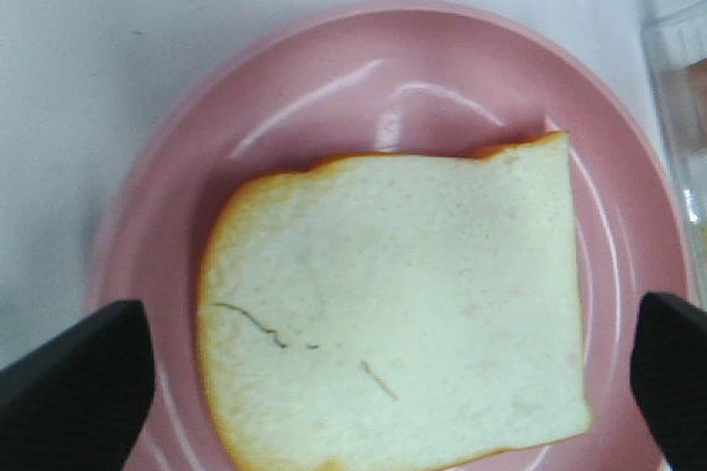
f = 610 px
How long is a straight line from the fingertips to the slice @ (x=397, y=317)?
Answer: 6.3 cm.
